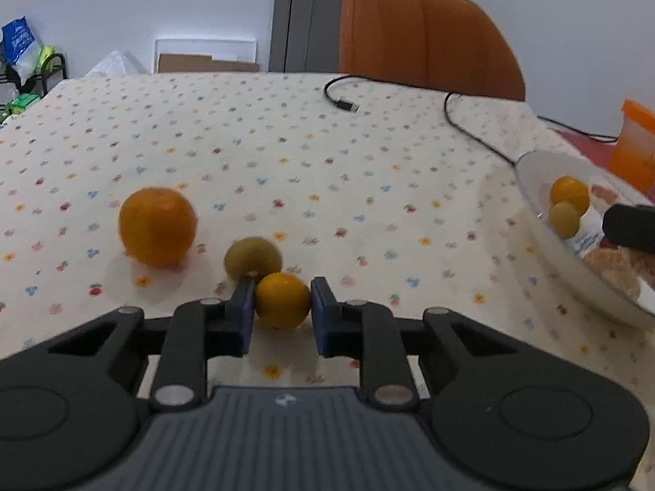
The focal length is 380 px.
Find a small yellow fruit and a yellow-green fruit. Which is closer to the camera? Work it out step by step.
Small yellow fruit: pixel (281, 296), depth ≈ 14.1 cm
Yellow-green fruit: pixel (253, 257), depth ≈ 16.9 cm
Comparison: 14.1 < 16.9
Closer: small yellow fruit
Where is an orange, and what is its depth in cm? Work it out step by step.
Location: (156, 218)
Opposite edges: (157, 187), (157, 266)
Size in pixels = 266 - 187 = 79 px
Real size ≈ 3.9 cm
Depth = focal length · real size / size in pixels = 380 · 3.9 / 79 = 18.8 cm
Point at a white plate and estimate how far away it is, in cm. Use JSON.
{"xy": [539, 171], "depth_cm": 25.9}
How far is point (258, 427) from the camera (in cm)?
5.2
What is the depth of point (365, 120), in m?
0.371
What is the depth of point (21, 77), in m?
1.317
